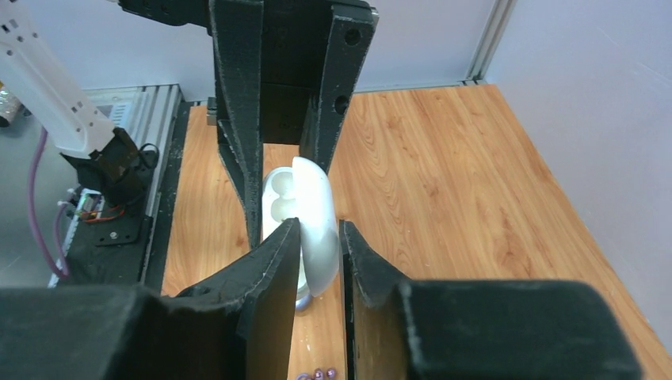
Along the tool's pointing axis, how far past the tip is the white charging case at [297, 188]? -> approximately 0.8 cm
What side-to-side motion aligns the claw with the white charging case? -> left 0.9 cm
